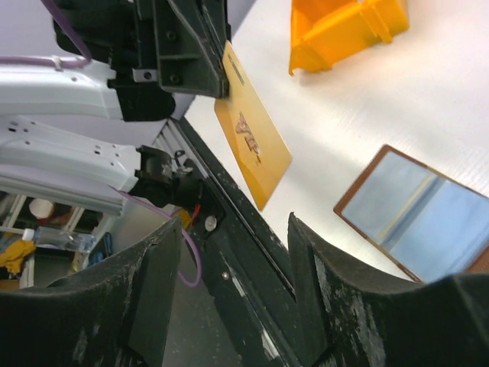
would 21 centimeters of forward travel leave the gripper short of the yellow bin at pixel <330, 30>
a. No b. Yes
b
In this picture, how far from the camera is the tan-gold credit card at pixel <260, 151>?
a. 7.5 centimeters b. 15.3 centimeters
b
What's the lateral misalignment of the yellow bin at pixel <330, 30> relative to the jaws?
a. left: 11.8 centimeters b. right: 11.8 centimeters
b
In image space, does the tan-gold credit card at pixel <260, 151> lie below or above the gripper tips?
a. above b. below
a
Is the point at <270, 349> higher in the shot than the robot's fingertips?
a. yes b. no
b
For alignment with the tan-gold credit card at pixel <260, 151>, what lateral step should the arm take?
right: 1.4 centimeters
